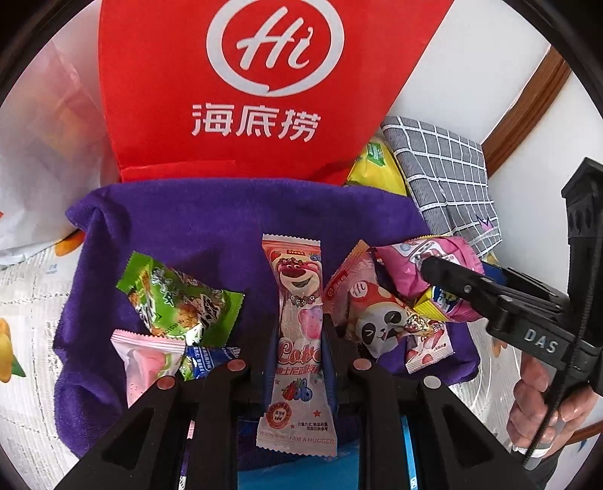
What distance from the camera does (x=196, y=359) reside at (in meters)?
0.110

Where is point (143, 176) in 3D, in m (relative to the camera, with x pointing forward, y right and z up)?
(0.152, -0.127, 0.071)

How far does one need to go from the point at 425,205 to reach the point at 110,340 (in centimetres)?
32.9

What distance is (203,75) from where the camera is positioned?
0.100m

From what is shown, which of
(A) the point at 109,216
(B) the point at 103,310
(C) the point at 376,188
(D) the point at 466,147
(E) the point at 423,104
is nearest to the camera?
(B) the point at 103,310

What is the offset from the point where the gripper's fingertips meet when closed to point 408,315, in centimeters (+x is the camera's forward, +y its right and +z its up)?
(0.3, 7.2, 0.1)

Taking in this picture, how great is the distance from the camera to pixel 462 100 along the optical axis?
0.266 metres

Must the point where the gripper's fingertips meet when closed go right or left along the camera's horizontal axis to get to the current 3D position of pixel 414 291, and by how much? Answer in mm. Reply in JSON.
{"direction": "right", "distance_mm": 84}

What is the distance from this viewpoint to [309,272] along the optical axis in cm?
12.6

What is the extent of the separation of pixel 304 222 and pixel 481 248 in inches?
11.36

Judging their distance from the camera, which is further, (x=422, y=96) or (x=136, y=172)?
(x=422, y=96)

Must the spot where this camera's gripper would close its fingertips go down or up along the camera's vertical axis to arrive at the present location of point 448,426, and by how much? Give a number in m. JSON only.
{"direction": "down", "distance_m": 0.017}

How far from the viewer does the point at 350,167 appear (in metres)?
0.221

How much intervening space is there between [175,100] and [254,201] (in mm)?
112

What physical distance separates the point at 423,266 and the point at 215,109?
0.581ft

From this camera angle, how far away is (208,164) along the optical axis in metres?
0.167

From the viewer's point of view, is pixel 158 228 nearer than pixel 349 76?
No

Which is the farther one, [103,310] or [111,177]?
[111,177]

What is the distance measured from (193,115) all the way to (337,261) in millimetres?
172

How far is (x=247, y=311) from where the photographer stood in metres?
0.166

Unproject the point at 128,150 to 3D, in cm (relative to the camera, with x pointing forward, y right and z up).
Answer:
(12.7, -12.8, 8.5)

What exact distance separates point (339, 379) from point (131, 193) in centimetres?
19.5

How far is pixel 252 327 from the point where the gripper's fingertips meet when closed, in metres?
0.046

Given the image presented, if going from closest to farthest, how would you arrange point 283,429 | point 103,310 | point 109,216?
1. point 283,429
2. point 103,310
3. point 109,216

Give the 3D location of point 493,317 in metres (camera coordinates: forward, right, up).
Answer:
(0.082, 0.098, -0.028)

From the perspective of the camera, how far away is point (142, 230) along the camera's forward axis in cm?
16.3

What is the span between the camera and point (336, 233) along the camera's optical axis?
228mm
